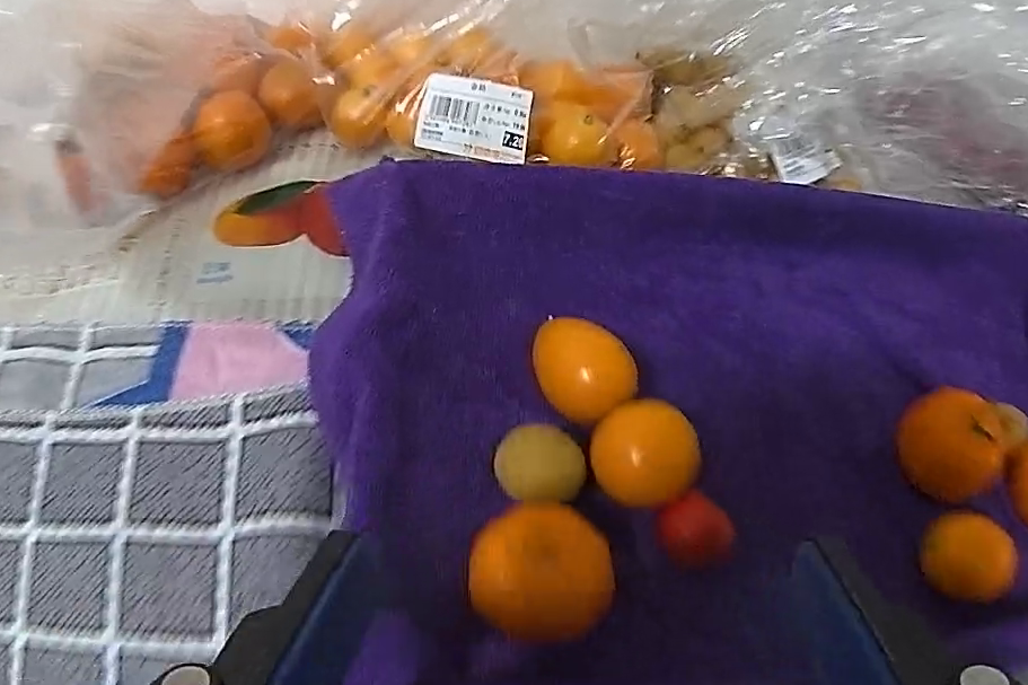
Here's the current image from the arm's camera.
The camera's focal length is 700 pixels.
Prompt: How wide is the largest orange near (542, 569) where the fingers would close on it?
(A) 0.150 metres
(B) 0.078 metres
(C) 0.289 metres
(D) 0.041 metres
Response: D

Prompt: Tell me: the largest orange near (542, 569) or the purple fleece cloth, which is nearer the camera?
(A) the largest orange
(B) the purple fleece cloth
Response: A

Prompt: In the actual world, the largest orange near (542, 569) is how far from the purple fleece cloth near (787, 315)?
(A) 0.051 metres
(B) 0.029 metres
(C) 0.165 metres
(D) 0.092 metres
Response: C

